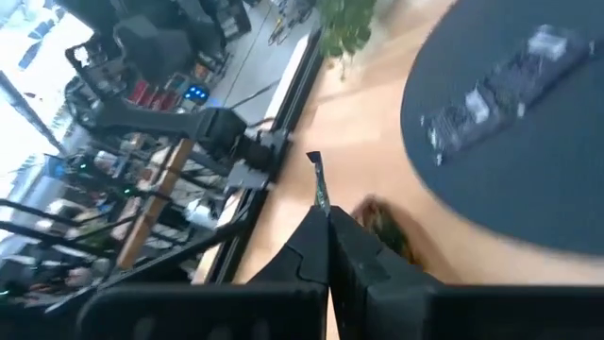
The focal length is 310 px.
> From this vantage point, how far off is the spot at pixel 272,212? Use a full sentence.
The spot at pixel 272,212 is at a depth of 54.9 centimeters.
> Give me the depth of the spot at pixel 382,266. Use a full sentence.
The range from the camera to the spot at pixel 382,266 is 6.5 centimeters.
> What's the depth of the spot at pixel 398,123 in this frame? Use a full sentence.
In camera coordinates, the spot at pixel 398,123 has a depth of 39.6 centimeters.
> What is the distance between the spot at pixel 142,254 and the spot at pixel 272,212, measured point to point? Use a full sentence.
The spot at pixel 142,254 and the spot at pixel 272,212 are 137.4 centimeters apart.
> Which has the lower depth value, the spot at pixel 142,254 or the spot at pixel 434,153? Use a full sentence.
Between the spot at pixel 142,254 and the spot at pixel 434,153, the one more in the foreground is the spot at pixel 434,153.
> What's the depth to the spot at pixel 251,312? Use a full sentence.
The spot at pixel 251,312 appears at a camera distance of 3.5 centimeters.
